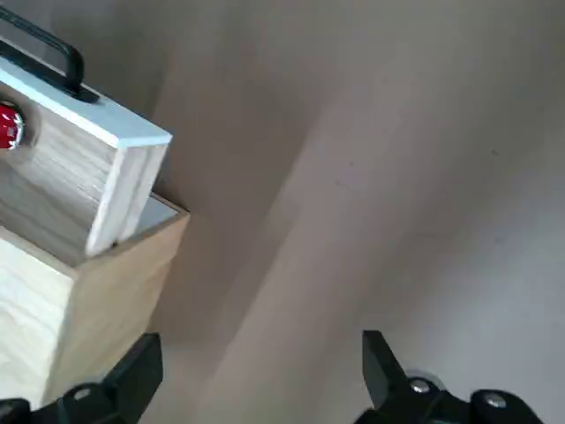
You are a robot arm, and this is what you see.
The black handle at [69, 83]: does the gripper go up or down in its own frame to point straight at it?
up
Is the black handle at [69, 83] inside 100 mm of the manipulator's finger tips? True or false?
false
